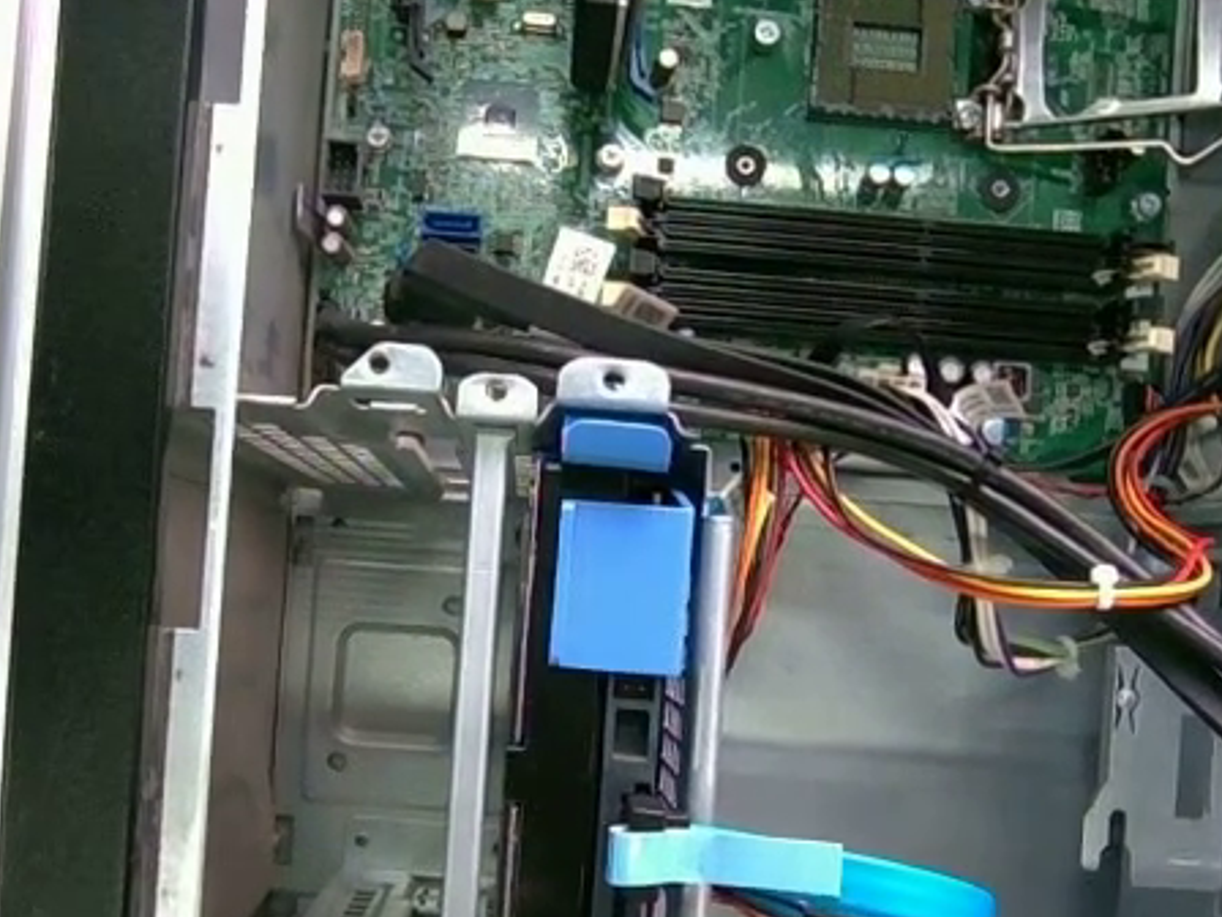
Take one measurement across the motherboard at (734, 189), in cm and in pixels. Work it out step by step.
Actual size ≈ 24.4 cm
Edge pixels: (323, 186), (1166, 194)
Size in pixels = sqrt((1166 - 323)^2 + (194 - 186)^2) = 843 px
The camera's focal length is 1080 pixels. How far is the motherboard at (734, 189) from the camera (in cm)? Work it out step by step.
Depth = focal length * actual size / size in pixels = 1080 * 24.4 / 843 = 31.3 cm
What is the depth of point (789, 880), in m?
0.158
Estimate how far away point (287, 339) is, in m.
0.285
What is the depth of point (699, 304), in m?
0.301
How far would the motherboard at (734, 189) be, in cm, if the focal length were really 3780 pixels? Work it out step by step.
Depth = focal length * actual size / size in pixels = 3780 * 24.4 / 843 = 109.4 cm
